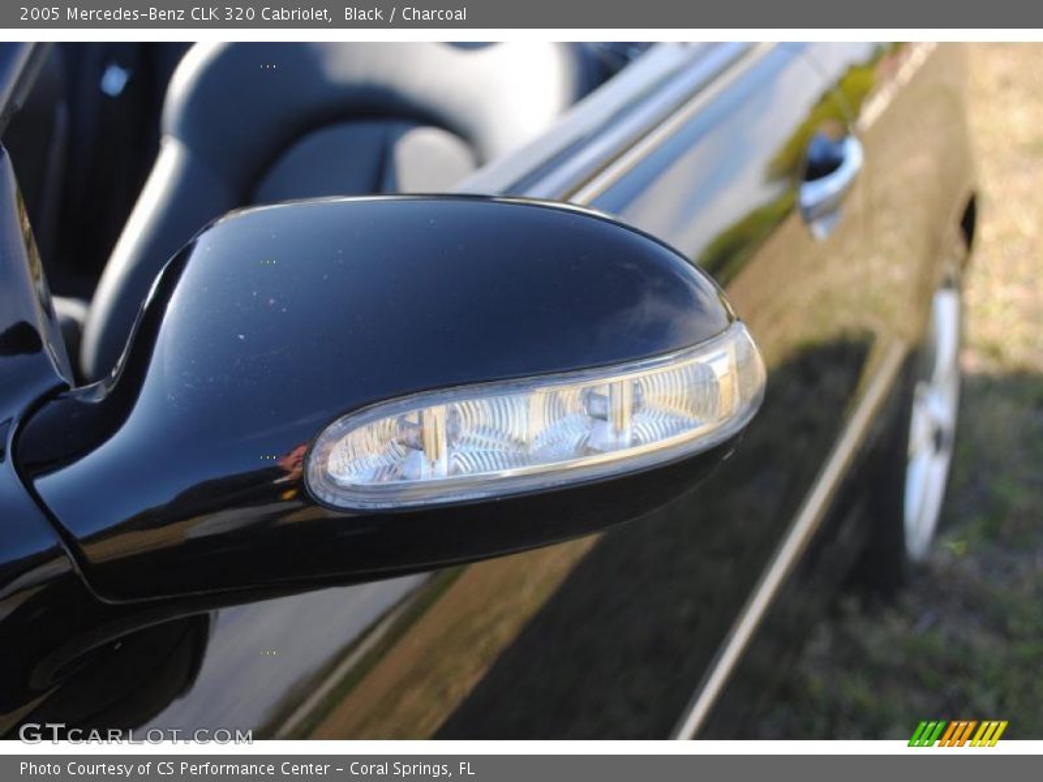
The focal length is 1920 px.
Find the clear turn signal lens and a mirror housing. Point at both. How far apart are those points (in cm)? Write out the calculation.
Clear turn signal lens: pixel (537, 428), depth ≈ 60.2 cm
Mirror housing: pixel (344, 353), depth ≈ 58.5 cm
Difference in the image plane ≈ 6.3 cm
Depth difference = 60.2 - 58.5 = 1.7 cm
Straight-line distance = sqrt(difference in the image plane^2 + depth difference^2) = sqrt(6.3^2 + 1.7^2) = 6.5 cm
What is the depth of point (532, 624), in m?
0.742
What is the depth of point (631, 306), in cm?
61.1
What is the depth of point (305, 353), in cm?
58.5
